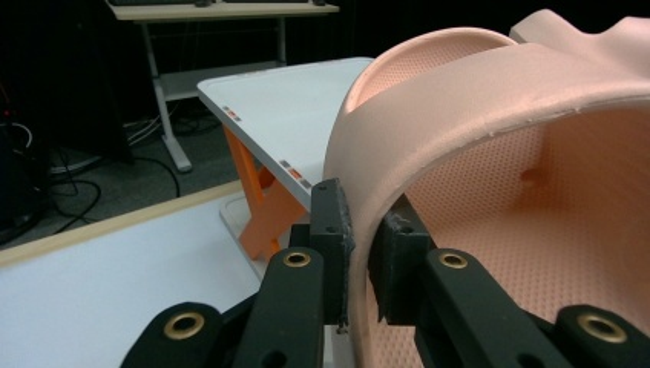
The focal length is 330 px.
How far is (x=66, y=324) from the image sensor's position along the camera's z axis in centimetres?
30.4

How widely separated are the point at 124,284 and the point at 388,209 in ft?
1.168

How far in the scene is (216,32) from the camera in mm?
1883

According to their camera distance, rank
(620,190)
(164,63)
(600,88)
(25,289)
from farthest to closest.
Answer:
(164,63) > (25,289) > (620,190) > (600,88)

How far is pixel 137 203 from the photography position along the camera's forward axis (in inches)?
58.74

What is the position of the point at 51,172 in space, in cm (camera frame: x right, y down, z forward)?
(-132.6, -5.8, 159.9)

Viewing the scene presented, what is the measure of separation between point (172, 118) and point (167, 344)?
2.296m

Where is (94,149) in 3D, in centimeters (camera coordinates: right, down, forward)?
(-108.4, -16.4, 155.3)

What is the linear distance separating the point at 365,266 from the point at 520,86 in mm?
58

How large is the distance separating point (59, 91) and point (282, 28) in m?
1.155

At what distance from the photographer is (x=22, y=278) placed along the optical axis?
34.2cm

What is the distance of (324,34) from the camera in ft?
7.667

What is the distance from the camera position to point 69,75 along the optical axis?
52.96 inches

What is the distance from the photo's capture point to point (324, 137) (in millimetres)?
256

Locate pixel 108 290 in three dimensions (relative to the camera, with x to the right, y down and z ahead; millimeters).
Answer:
(-221, 108, 336)

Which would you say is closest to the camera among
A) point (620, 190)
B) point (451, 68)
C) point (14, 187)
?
point (451, 68)

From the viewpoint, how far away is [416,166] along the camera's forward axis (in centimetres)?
7.9

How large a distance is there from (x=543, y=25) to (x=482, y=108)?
0.693 ft

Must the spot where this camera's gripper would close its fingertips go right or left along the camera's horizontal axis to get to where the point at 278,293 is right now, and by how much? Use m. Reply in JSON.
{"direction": "left", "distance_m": 0.018}

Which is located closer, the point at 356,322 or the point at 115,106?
the point at 356,322

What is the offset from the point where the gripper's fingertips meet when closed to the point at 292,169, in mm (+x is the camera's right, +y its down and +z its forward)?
(-31, -17, 101)

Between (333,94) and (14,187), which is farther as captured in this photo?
(14,187)

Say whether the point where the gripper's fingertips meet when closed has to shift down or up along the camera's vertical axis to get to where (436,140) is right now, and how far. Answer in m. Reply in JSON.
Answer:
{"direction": "up", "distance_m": 0.018}

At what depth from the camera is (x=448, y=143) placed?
0.077 meters

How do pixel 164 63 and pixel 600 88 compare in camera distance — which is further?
pixel 164 63

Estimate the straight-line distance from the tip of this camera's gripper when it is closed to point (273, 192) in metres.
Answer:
0.147
